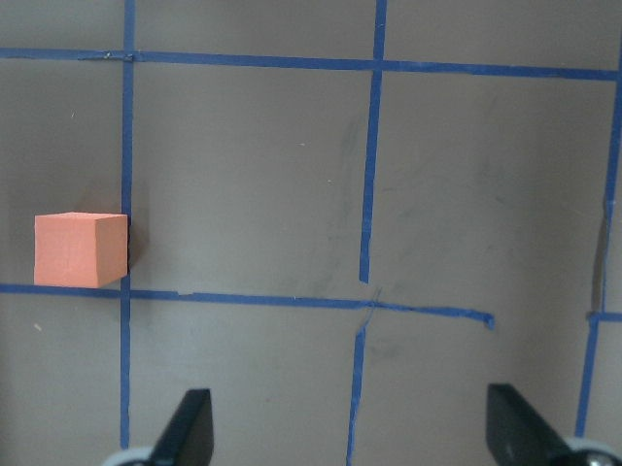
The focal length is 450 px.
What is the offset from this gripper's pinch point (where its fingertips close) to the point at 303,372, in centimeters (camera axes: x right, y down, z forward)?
(-2.1, 8.7, 31.3)

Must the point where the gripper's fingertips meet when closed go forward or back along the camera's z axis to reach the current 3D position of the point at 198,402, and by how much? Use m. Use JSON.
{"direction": "back", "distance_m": 0.027}

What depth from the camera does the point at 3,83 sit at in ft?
1.469

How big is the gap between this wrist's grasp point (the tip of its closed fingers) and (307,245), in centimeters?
30.3

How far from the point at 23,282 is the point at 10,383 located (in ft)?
0.372

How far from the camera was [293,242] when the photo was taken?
0.459m

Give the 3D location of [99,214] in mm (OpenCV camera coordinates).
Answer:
(-213, -21, 452)

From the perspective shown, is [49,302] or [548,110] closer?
[548,110]

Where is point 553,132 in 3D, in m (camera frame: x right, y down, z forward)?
(0.237, -0.101, 0.443)

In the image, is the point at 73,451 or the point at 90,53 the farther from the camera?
the point at 73,451

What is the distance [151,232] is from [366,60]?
10.86 inches

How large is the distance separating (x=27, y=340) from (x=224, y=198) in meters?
0.260

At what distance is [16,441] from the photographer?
19.16 inches

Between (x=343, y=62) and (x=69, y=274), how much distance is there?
12.75 inches

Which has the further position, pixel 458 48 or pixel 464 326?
pixel 464 326

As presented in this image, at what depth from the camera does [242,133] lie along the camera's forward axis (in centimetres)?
44.9

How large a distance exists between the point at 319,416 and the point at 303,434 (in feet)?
0.084

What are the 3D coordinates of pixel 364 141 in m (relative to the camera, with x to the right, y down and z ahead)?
(0.052, -0.093, 0.448)

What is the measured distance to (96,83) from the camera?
0.446m

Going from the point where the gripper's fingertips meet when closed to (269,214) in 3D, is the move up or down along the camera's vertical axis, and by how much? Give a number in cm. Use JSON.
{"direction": "up", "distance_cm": 7.9}

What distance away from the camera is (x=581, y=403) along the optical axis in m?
0.471

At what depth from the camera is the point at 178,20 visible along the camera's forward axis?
438 mm

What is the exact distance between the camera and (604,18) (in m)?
0.431

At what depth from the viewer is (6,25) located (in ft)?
1.449

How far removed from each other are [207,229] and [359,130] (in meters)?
0.182
